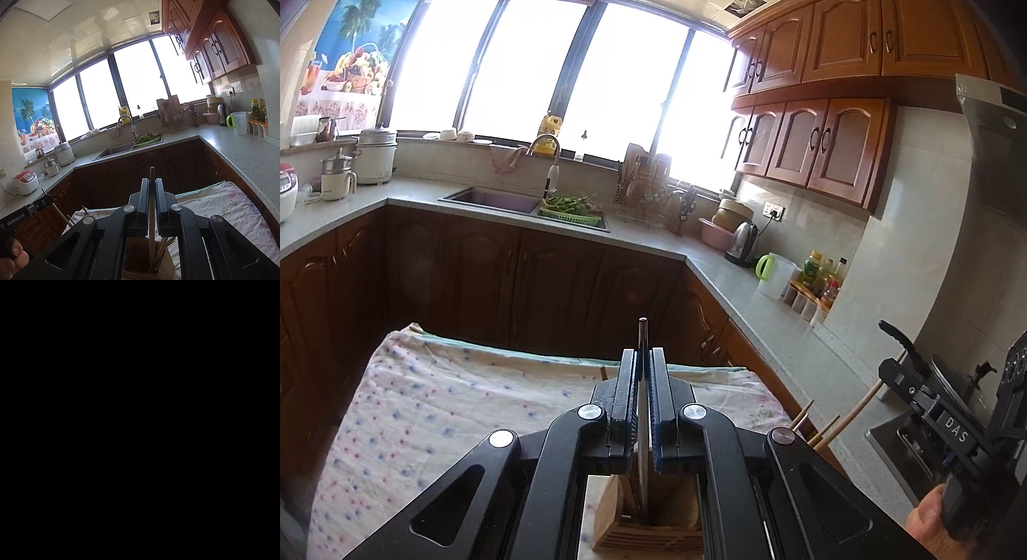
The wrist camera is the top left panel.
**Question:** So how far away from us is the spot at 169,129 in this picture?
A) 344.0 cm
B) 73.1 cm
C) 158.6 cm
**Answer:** C

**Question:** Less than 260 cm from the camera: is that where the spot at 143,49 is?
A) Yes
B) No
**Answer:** A

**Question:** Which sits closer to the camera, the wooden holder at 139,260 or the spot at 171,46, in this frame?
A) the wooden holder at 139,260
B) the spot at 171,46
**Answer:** A

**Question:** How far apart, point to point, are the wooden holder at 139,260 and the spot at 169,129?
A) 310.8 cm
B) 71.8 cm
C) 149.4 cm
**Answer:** C

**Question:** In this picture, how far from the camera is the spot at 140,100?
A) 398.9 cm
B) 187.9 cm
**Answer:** B

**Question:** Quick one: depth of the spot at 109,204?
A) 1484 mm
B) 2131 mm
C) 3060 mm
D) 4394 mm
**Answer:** A

